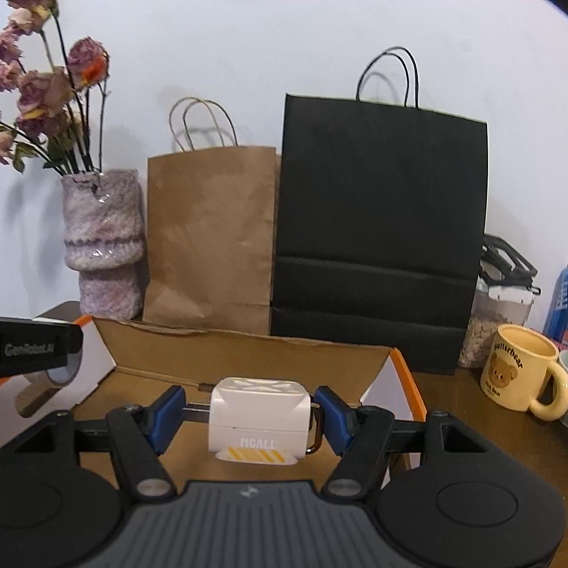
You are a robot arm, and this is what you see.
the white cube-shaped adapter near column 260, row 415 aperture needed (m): 0.040
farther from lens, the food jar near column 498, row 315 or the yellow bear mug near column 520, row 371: food jar
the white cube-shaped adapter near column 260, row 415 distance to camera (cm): 12.2
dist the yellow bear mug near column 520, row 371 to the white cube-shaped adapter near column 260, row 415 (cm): 34.0
